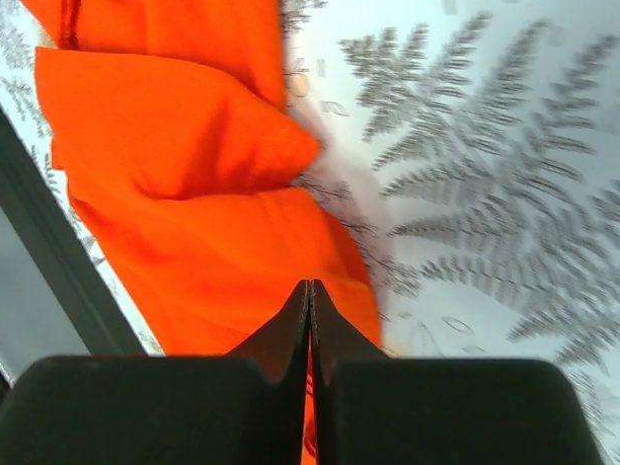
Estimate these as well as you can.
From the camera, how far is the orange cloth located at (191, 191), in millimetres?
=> About 186 millimetres from the camera.
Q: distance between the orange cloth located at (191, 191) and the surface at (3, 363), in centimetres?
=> approx 72 centimetres
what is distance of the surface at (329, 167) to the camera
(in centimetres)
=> 18 centimetres, roughly.
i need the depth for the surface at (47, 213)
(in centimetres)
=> It's 36 centimetres away.
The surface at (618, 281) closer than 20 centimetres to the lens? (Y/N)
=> Y
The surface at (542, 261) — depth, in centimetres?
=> Depth: 15 centimetres.
